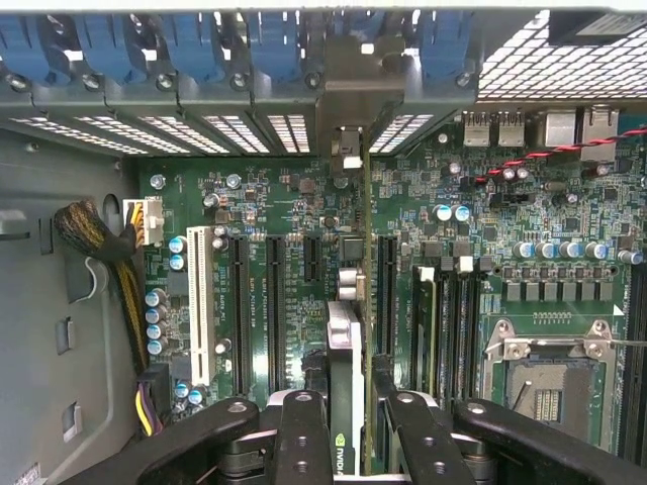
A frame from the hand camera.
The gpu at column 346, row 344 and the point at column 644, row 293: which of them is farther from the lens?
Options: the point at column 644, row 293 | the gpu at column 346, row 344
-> the point at column 644, row 293
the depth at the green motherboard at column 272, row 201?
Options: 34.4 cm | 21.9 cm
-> 21.9 cm
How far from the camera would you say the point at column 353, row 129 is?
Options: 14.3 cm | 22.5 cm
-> 14.3 cm
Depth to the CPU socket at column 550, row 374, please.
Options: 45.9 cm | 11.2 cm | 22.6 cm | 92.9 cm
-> 22.6 cm
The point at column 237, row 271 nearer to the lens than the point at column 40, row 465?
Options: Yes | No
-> No
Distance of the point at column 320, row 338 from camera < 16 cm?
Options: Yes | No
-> No
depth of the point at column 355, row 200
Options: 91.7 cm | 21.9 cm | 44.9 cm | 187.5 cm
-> 21.9 cm
